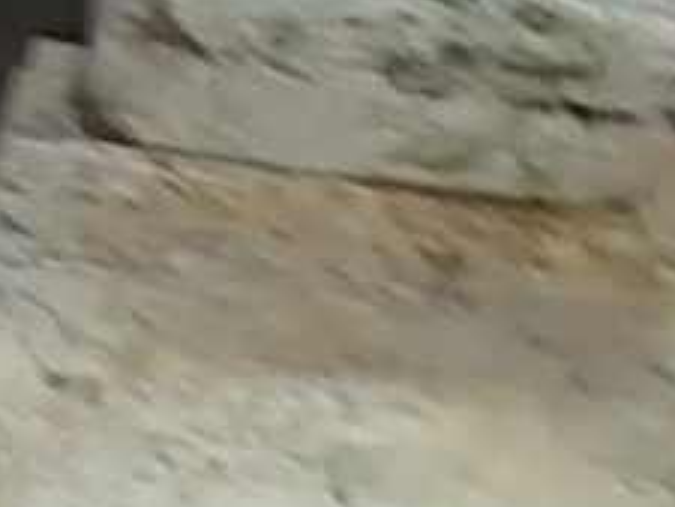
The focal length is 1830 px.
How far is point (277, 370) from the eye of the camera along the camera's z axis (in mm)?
680

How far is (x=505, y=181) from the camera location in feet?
2.680

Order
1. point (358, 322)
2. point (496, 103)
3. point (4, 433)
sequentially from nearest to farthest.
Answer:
point (4, 433)
point (358, 322)
point (496, 103)

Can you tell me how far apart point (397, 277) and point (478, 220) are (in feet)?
0.208

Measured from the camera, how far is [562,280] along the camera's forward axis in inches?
30.27

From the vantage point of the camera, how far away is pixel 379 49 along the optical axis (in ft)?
2.575

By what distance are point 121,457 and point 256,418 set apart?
5.4cm

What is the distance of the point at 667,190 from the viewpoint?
823 millimetres

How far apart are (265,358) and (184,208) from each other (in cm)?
12.0

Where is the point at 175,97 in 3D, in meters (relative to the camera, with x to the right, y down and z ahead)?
(-0.071, -0.069, 0.805)

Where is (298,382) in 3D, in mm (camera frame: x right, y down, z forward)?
(-14, 47, 675)

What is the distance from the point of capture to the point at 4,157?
0.786 metres

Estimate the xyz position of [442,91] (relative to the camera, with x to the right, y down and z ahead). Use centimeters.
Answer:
(4.5, -7.0, 80.0)

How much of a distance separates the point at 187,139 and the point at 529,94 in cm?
14.9

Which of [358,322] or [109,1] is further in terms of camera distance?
[109,1]

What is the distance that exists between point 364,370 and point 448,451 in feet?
0.172

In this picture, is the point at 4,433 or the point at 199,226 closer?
the point at 4,433

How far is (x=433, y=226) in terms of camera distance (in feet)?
2.620

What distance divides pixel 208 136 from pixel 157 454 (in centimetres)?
21.4

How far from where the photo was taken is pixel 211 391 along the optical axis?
666mm

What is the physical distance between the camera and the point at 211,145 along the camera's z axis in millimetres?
808

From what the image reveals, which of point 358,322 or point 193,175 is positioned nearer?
point 358,322

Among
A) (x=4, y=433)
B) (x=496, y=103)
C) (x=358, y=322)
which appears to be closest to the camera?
(x=4, y=433)
